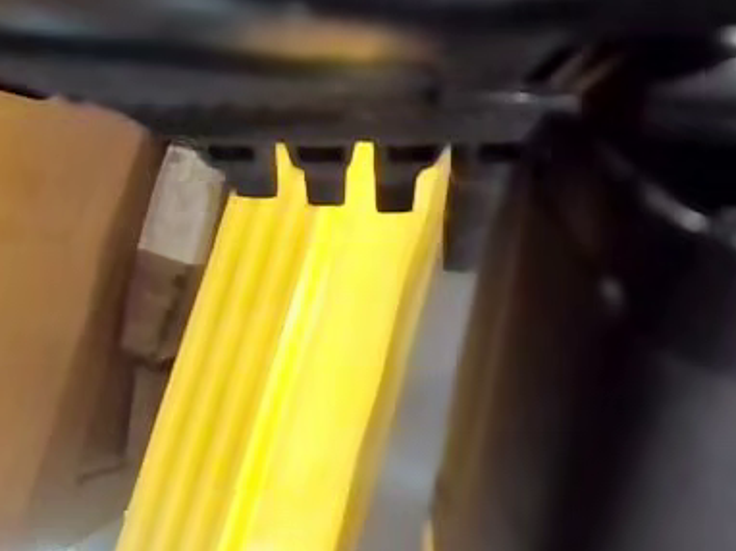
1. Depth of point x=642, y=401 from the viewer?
46 mm
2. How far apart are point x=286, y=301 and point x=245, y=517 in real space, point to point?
94 mm
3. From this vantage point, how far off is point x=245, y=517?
250 mm
